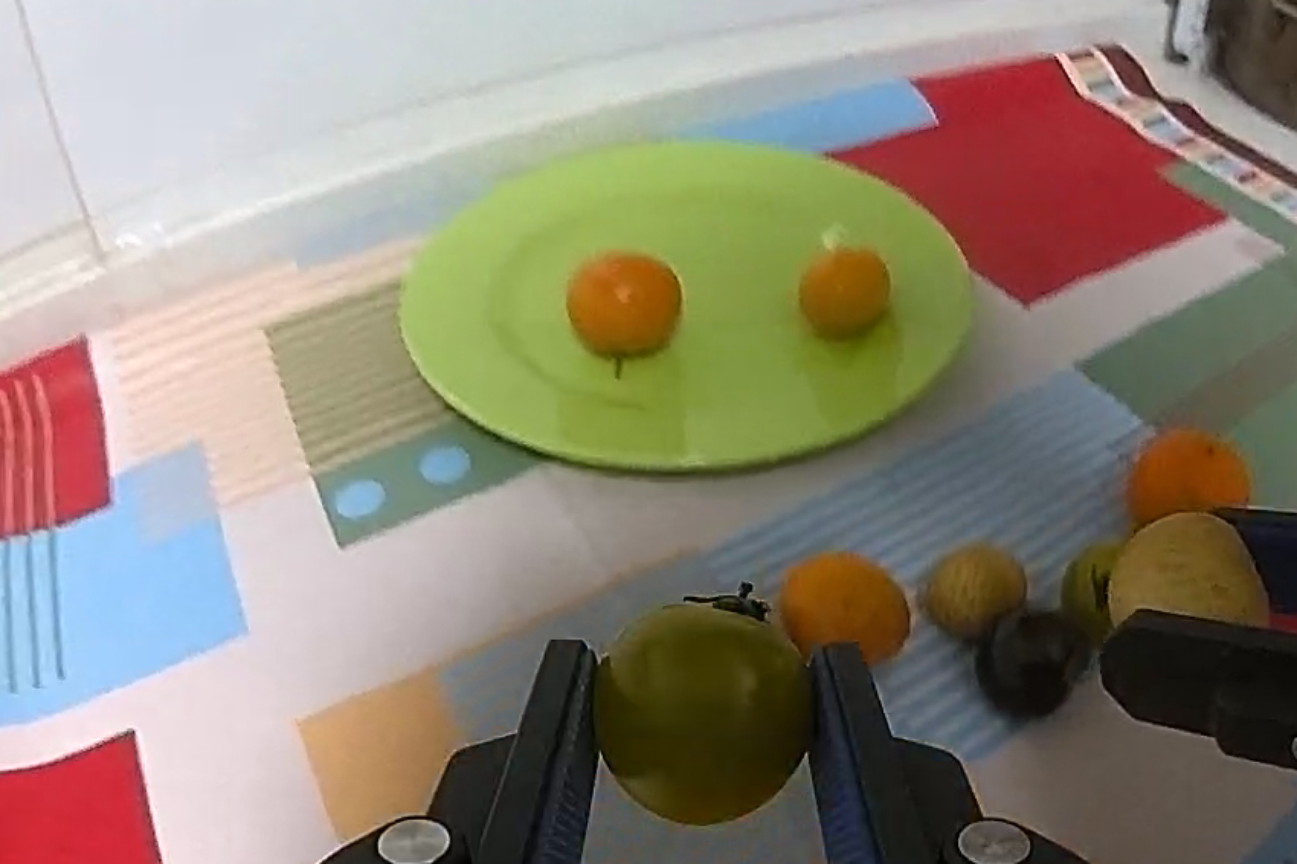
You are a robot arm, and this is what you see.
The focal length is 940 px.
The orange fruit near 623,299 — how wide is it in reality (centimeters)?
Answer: About 4.0 cm.
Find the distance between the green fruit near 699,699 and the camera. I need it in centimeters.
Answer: The camera is 10.6 cm from the green fruit near 699,699.
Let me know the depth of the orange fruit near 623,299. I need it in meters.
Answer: It's 0.316 m away.
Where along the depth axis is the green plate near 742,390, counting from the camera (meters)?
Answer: It's about 0.323 m away.
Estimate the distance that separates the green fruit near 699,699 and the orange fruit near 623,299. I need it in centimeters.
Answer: Close to 22.5 cm.
